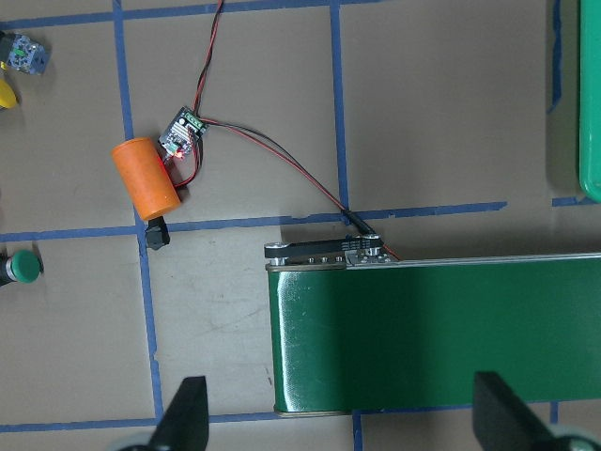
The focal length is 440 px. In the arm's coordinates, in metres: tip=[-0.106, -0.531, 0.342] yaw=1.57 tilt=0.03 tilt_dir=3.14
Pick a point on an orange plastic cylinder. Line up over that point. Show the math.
Orange plastic cylinder: at (138, 163)
Going straight down, the gripper lands at: (317, 262)
Offset right in the image ≈ -0.187 m
Offset up in the image ≈ 0.104 m
Image right, in the arm's axes = (cos(yaw), sin(yaw)) = (cos(1.57), sin(1.57)) = (0.001, 1.000)
Image up, in the arm's axes = (-sin(yaw), cos(yaw)) = (-1.000, 0.001)
Move = offset right × image right + offset up × image up = -0.187 × (0.001, 1.000) + 0.104 × (-1.000, 0.001) = (-0.104, -0.187) m
New position = tip + move = (-0.106, -0.531) + (-0.104, -0.187) = (-0.210, -0.718) m
Distance to move = √((-0.104)² + (-0.187)²) = 0.214 m
Lined up to begin with (within 0.02 m)? 0.214 ≥ 0.02, so no
